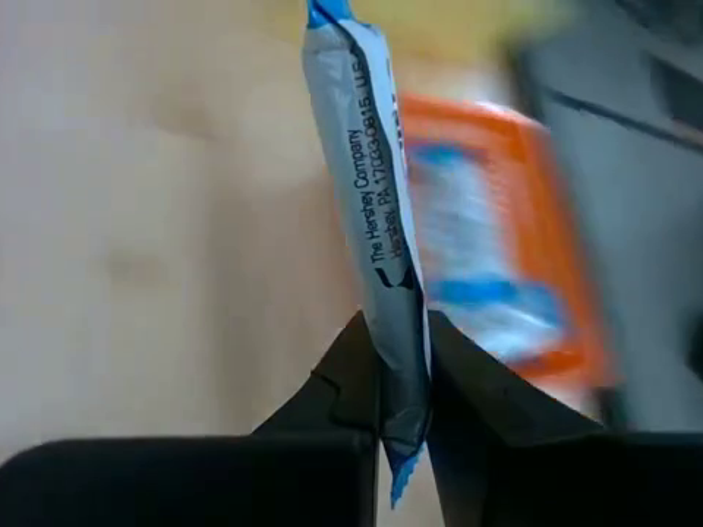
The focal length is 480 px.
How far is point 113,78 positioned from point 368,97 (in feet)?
0.64

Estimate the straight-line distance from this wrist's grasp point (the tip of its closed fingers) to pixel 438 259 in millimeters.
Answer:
130

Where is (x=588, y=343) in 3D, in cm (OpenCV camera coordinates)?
(13.1, 4.4, 25.9)

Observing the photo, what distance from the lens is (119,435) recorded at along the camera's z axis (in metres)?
0.18

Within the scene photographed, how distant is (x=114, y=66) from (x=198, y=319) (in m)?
0.12

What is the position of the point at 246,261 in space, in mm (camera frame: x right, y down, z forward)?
(-48, -1, 222)

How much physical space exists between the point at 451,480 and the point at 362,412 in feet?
0.08

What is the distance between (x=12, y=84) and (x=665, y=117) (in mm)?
2474

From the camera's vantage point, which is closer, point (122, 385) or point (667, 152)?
point (122, 385)

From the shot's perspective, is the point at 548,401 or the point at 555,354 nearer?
the point at 548,401

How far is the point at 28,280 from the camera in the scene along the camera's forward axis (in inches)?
7.09

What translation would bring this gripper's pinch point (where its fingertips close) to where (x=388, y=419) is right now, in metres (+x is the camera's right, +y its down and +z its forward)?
(-0.008, 0.009, -0.027)

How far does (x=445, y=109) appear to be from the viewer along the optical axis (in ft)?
0.77

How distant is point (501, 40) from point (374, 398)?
319 mm

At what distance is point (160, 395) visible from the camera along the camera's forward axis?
19.0cm

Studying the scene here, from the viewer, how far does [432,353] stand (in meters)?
0.09

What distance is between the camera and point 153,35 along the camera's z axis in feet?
0.76

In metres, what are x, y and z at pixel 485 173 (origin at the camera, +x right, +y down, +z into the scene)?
(0.075, -0.050, 0.263)

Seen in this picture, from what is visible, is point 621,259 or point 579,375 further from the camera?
point 621,259

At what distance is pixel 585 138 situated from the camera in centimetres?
169.4

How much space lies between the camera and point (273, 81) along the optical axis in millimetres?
257

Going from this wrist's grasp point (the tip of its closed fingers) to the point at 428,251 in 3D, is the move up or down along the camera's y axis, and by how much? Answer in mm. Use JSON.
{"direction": "up", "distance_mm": 24}

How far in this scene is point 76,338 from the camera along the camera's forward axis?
182 mm

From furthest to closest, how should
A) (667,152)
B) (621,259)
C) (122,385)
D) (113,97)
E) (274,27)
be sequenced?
(667,152) > (621,259) > (274,27) > (113,97) > (122,385)

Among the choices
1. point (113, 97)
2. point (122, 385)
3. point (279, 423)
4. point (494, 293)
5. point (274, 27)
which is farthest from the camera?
point (274, 27)

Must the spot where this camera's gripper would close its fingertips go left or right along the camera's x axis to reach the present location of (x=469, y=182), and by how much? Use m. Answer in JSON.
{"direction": "right", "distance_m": 0.050}

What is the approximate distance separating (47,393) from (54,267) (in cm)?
4.7
